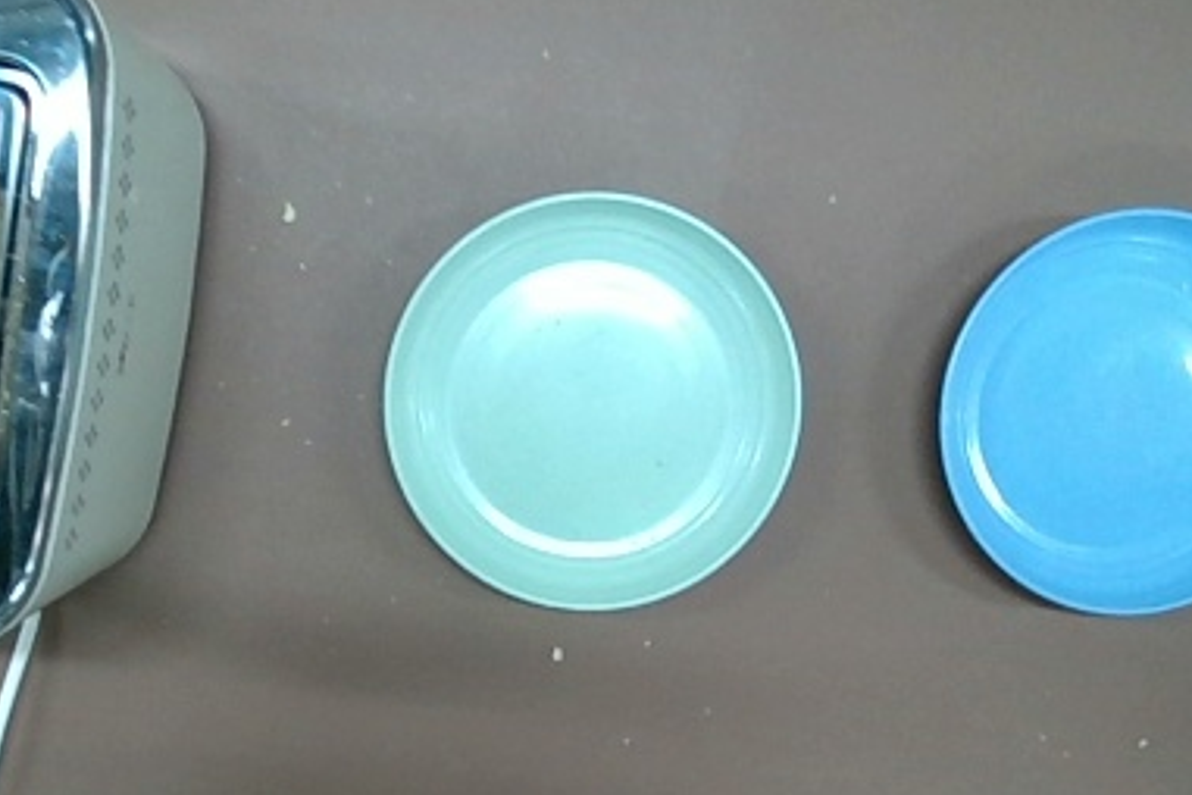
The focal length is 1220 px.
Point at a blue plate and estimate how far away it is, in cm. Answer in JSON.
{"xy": [1140, 370], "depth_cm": 60.1}
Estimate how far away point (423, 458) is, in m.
0.589
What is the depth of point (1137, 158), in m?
0.598
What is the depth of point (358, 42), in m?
0.577
